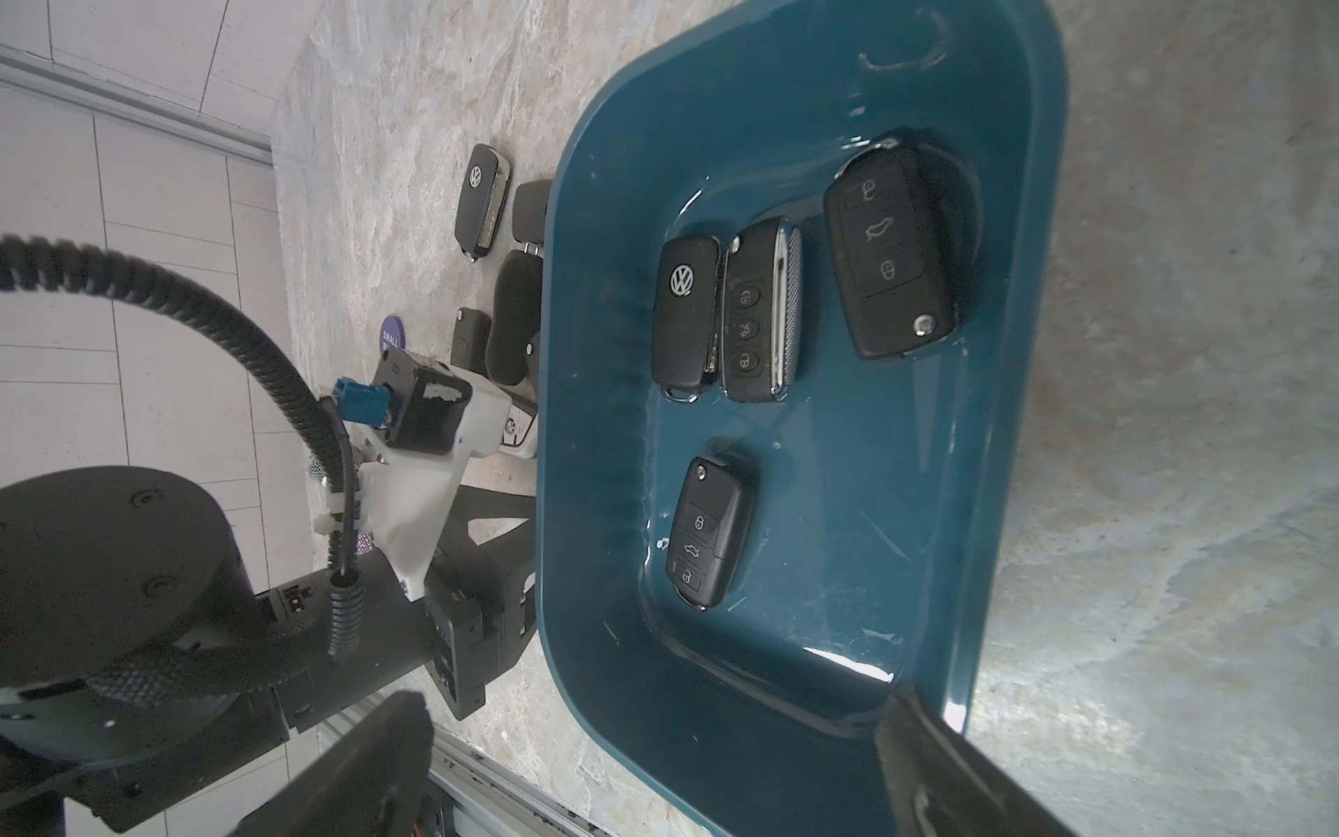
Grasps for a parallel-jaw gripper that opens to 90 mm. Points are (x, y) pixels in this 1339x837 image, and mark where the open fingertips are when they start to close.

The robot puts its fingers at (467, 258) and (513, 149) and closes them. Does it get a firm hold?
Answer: Yes

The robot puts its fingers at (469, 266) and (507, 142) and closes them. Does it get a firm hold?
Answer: Yes

